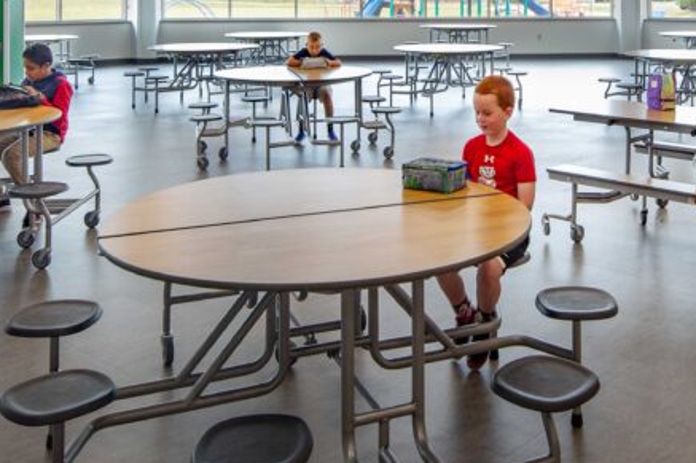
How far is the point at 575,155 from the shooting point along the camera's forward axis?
28.9 ft

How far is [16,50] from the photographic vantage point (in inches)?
478

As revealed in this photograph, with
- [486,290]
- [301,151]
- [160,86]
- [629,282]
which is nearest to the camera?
[486,290]

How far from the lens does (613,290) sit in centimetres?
494

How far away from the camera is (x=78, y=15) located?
771 inches

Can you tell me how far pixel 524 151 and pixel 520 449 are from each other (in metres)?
1.23

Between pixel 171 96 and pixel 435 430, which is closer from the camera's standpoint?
pixel 435 430

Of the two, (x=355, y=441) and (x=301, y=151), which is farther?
(x=301, y=151)

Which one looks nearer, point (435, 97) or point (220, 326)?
point (220, 326)

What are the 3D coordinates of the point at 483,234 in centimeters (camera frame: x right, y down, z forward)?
(43, 1, 296)

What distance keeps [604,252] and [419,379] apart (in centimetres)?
310

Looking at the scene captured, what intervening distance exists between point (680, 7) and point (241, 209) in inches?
739

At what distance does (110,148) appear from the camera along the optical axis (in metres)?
9.72

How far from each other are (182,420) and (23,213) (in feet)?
12.9

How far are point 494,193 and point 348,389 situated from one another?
1114 mm

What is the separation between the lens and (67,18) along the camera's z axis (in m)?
19.4

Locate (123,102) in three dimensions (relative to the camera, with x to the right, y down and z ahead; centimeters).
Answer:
(-317, -186, 1365)

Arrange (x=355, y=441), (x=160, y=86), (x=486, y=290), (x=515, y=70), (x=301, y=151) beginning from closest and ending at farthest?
(x=355, y=441), (x=486, y=290), (x=301, y=151), (x=160, y=86), (x=515, y=70)

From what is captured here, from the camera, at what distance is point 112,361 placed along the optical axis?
4.12m

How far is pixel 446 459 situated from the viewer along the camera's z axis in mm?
3183

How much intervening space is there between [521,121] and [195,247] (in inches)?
340

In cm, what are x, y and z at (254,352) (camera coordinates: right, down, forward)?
(-40, 51, 422)

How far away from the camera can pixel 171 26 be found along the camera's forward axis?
20.2 metres
